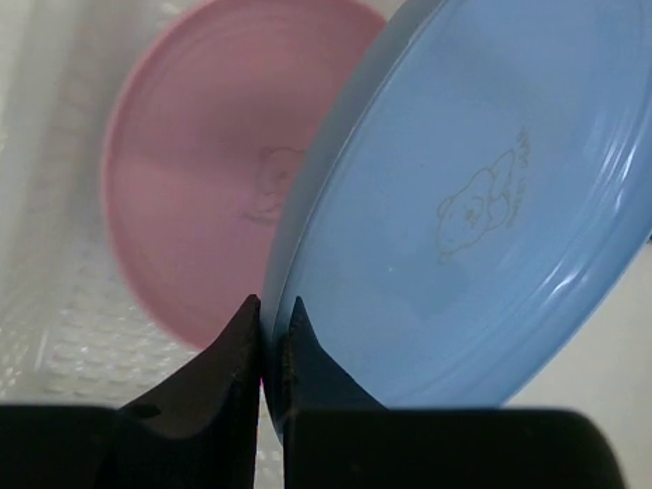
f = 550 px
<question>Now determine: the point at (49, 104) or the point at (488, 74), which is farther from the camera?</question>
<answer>point at (49, 104)</answer>
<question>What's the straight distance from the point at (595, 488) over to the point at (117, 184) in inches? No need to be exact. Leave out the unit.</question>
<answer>8</answer>
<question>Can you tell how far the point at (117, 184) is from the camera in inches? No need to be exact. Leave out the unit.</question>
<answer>8</answer>
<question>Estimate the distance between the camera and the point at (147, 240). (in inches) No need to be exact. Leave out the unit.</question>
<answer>9</answer>
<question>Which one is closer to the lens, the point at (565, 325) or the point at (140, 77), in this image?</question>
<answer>point at (140, 77)</answer>
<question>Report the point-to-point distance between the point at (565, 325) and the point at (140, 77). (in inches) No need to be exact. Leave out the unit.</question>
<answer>8</answer>
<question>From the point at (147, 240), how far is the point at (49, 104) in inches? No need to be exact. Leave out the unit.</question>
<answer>4</answer>
